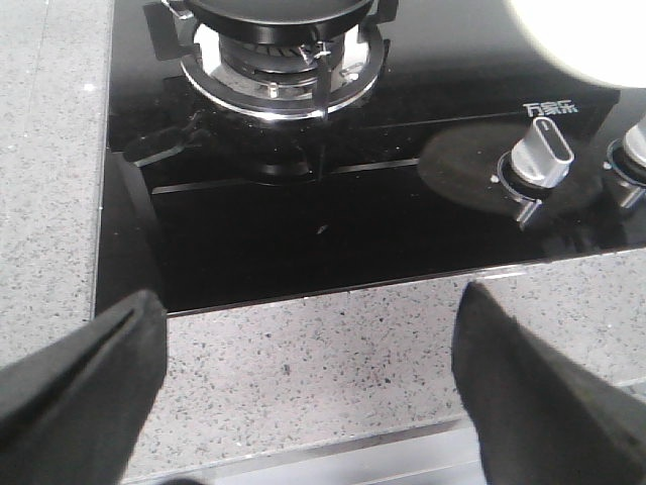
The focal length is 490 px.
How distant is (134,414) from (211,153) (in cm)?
29.8

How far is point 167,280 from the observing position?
312mm

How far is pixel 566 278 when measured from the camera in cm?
33.3

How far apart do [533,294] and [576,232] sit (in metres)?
0.063

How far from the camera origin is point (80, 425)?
7.4 cm

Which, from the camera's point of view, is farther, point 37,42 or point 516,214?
point 37,42

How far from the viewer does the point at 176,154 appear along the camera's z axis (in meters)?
0.371

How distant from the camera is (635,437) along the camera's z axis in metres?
0.064

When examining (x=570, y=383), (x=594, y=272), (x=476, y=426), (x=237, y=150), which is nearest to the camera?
(x=570, y=383)

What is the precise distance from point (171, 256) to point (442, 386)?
0.186m

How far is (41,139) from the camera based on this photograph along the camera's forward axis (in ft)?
1.224

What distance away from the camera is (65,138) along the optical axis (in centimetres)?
37.5

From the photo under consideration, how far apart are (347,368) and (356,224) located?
0.100 m

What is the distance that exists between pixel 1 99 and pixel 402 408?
14.88 inches

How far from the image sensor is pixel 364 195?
359 millimetres

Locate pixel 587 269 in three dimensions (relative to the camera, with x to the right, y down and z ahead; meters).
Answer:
(0.179, 0.033, 0.338)

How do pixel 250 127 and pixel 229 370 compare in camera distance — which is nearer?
pixel 229 370

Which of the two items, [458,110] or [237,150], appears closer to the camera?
[237,150]

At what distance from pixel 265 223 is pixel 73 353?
265 mm

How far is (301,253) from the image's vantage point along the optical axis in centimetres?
32.9

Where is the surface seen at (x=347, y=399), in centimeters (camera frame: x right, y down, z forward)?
(1.3, 10.1, 28.0)

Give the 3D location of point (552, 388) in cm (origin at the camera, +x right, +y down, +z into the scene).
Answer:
(3.5, 2.6, 7.7)

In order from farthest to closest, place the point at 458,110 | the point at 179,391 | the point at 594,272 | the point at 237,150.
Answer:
the point at 458,110 > the point at 237,150 > the point at 594,272 > the point at 179,391
